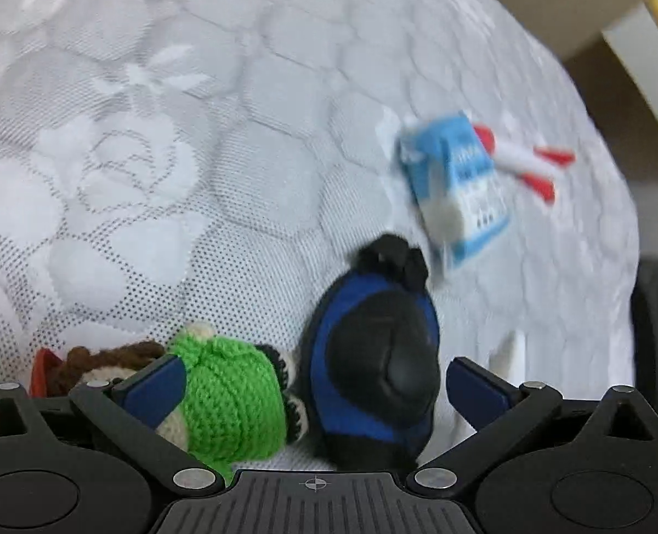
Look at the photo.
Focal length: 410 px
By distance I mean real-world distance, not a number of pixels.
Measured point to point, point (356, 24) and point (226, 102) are 18.2 cm apart.
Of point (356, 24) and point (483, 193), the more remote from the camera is point (356, 24).
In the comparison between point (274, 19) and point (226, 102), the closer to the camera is point (226, 102).
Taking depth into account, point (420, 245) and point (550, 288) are 19.4 cm apart.
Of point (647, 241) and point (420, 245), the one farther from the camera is point (647, 241).
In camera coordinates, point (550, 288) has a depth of 38.8 cm.
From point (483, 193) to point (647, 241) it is 144.9 cm.
